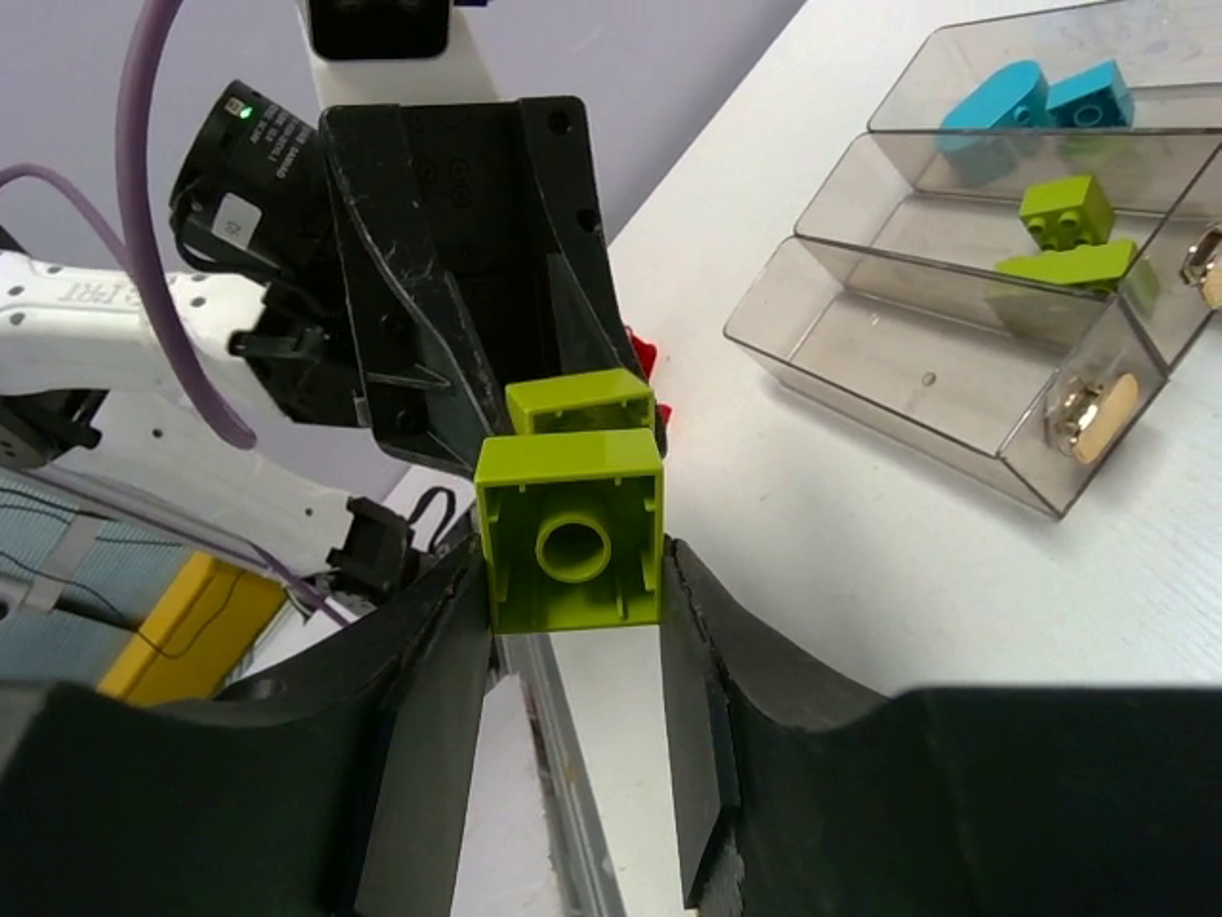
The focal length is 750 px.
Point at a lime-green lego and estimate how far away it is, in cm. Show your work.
Position in the image: (608, 400)
Edge pixels: (509, 404), (654, 398)
Span in pixels = √((654 - 509)² + (404 - 398)²) = 145 px
Real span ≈ 3.4 cm
Depth = focal length · real span / span in pixels = 750 · 3.4 / 145 = 17.6 cm
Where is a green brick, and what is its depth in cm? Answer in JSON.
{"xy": [1066, 214], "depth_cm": 36.7}
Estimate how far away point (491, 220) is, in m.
0.24
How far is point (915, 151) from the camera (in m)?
0.45
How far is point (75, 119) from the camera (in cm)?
67.5
